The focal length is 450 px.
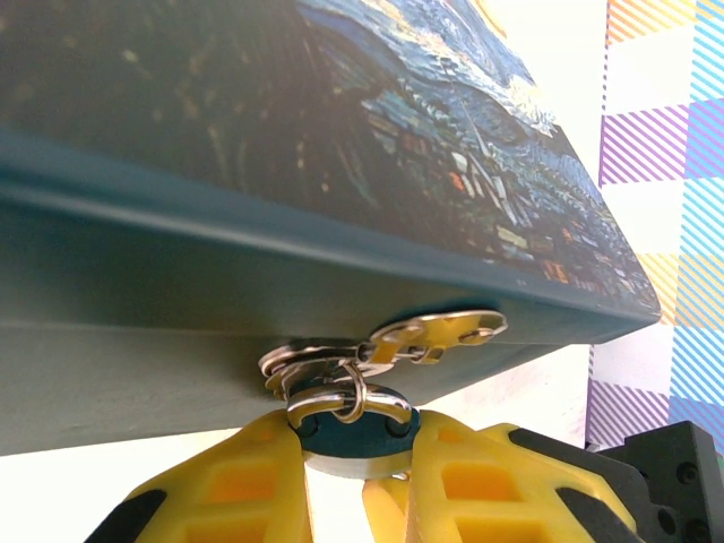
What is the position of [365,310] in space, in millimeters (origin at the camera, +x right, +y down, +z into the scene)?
(1, 5, 62)

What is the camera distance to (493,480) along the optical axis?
0.231 feet

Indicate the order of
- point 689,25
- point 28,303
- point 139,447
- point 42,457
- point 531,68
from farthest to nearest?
1. point 689,25
2. point 531,68
3. point 139,447
4. point 42,457
5. point 28,303

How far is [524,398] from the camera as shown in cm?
39.8

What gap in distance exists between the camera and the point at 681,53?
1.687 ft

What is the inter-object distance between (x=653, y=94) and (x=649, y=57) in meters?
0.046

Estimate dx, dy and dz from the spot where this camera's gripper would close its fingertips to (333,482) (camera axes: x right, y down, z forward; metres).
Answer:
(-0.012, 0.072, 0.133)

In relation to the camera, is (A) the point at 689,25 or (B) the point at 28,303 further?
(A) the point at 689,25

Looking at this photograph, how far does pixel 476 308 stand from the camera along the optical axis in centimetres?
7.3

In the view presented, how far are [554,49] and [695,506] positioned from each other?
0.395 m

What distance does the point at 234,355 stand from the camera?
0.252ft

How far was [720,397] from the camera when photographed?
0.512 metres

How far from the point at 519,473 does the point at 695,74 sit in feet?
2.059

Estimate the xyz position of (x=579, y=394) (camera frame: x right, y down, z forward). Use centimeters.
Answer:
(26.8, 14.5, 52.7)

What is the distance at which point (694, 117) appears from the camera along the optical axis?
510mm

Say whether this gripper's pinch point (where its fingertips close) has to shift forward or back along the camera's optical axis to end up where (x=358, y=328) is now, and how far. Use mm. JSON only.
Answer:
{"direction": "back", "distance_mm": 25}

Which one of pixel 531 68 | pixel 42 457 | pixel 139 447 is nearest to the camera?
pixel 42 457

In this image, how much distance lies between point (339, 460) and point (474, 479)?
0.024 meters

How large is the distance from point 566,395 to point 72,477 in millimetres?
479

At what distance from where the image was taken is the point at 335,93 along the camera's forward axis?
6.4 centimetres

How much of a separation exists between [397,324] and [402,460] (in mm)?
31

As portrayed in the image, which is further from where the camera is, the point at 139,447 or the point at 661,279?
the point at 661,279

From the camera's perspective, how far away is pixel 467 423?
323 mm

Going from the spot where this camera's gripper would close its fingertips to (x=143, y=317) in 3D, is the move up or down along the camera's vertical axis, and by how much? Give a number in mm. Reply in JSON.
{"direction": "up", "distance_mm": 30}

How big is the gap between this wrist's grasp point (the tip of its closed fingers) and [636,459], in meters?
0.105

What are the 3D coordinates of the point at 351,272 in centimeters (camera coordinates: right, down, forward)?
(0.0, 0.0, 5.2)

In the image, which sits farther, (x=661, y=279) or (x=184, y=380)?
(x=661, y=279)
